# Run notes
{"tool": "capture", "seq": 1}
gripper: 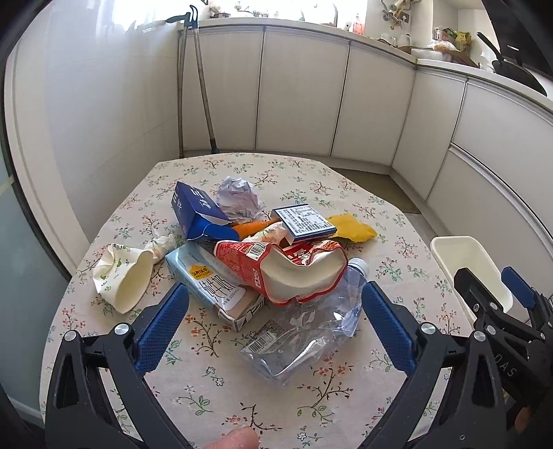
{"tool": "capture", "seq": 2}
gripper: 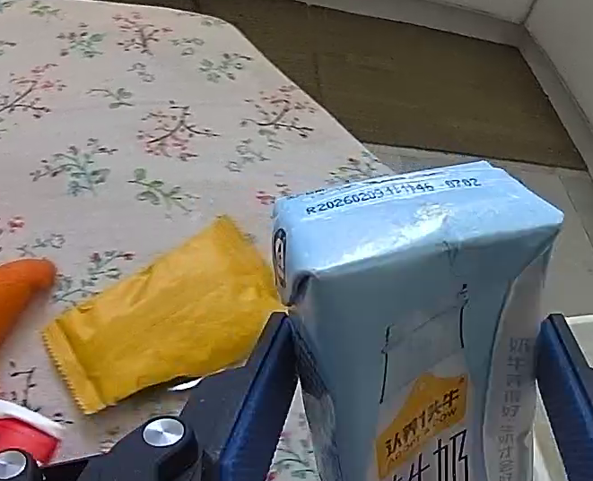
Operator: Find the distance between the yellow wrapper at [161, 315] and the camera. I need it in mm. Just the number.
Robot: 256
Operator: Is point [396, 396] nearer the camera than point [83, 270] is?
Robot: yes
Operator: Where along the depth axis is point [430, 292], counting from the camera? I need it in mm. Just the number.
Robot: 91
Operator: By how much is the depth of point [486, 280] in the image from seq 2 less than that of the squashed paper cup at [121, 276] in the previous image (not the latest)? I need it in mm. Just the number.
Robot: 93
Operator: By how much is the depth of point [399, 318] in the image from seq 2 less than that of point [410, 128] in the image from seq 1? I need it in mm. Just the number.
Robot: 762
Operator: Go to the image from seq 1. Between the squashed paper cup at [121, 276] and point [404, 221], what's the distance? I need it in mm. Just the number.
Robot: 473
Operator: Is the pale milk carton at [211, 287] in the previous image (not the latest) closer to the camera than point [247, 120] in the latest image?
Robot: yes
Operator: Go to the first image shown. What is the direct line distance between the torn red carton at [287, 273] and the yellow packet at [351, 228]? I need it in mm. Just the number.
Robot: 170
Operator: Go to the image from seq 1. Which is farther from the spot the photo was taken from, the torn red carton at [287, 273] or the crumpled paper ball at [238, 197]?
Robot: crumpled paper ball
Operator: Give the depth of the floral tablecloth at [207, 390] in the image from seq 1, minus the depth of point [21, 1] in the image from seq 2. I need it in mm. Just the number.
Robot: -245
